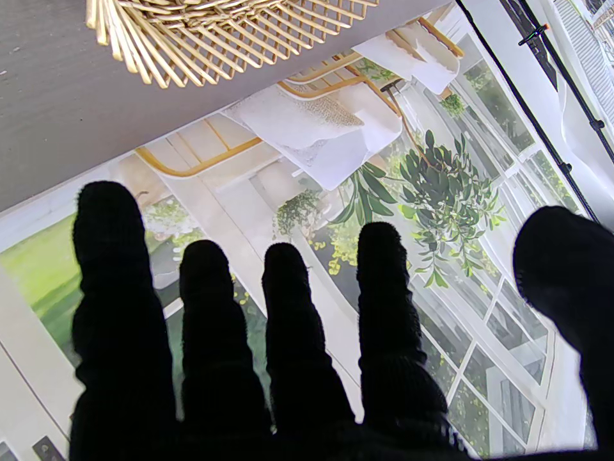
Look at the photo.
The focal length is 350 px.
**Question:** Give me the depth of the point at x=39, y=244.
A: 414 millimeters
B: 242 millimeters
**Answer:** A

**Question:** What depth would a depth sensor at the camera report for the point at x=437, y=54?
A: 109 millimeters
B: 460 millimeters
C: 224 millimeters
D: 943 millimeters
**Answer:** D

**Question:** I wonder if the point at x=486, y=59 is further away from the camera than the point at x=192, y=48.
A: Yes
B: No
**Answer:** A

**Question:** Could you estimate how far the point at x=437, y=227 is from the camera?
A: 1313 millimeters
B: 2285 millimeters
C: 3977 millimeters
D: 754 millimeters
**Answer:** D

